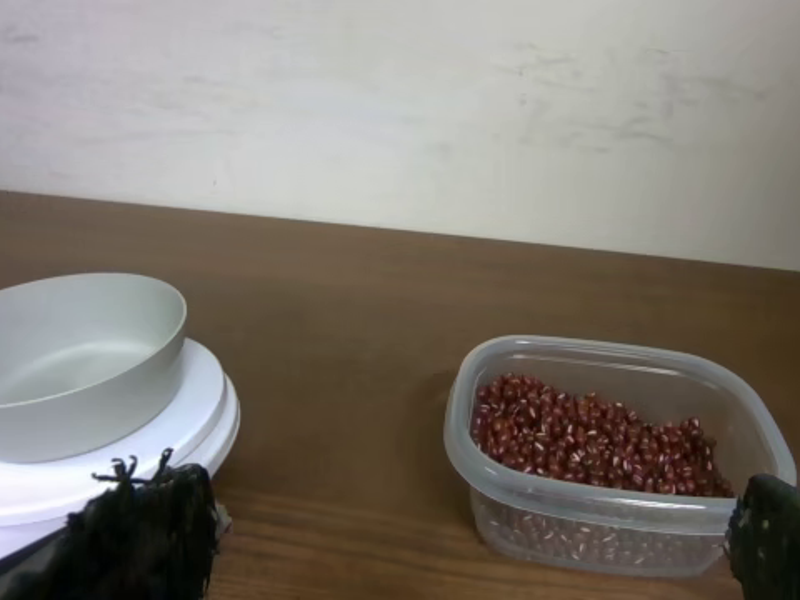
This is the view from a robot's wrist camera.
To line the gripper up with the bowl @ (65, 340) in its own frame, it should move 24.7 cm left and 8.2 cm down.
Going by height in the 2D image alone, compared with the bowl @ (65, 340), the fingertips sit lower.
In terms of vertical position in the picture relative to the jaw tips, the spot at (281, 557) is further down.
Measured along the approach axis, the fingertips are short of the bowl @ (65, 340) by 20.4 cm.
